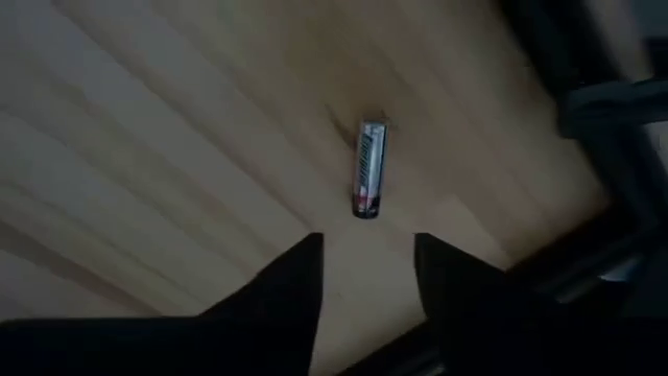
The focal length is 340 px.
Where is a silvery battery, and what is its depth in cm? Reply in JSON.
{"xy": [370, 168], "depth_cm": 16.7}
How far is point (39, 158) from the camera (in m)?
0.17
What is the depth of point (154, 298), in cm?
21.0
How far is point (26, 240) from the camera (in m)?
0.19
